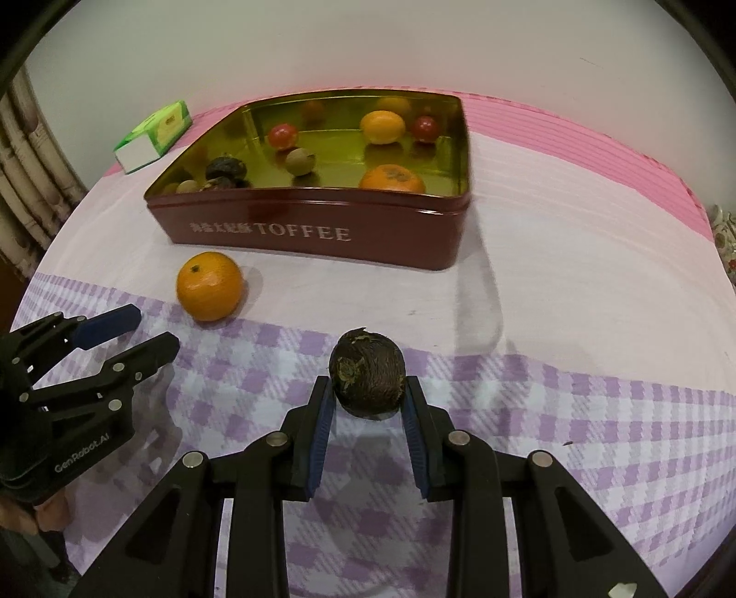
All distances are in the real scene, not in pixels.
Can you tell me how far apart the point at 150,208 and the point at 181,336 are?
0.108m

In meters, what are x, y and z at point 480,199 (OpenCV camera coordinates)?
(0.085, -0.084, 0.188)

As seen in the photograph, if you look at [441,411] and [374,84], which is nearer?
[441,411]

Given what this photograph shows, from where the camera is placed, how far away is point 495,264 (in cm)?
15.8

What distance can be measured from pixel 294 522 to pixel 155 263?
0.216 meters

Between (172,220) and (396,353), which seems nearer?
(396,353)

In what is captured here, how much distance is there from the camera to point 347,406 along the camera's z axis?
11.2 centimetres

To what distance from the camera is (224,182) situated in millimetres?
190

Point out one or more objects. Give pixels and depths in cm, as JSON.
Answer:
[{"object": "checked purple cloth", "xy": [598, 414], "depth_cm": 10.8}, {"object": "tin", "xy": [321, 229], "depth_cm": 15.0}, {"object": "yellow fruit", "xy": [381, 127], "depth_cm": 21.1}]

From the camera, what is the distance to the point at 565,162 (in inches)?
8.68

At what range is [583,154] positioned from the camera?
9.12 inches

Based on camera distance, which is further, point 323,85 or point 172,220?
point 323,85

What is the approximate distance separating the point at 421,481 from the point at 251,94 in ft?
1.874

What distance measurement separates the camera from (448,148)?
226 mm

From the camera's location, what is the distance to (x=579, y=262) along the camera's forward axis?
0.512ft

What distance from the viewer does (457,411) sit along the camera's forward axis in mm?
120

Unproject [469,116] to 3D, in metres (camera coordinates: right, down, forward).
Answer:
(0.125, -0.238, 0.268)

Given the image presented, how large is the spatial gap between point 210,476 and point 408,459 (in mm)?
82
